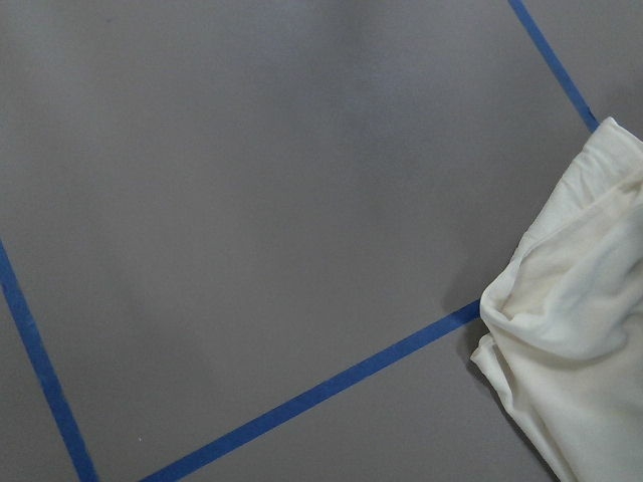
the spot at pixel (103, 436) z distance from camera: 27.0 centimeters
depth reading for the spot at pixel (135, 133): 30.5 centimeters
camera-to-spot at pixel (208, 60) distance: 32.0 centimeters
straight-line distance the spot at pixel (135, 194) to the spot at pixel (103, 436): 14.6 centimeters
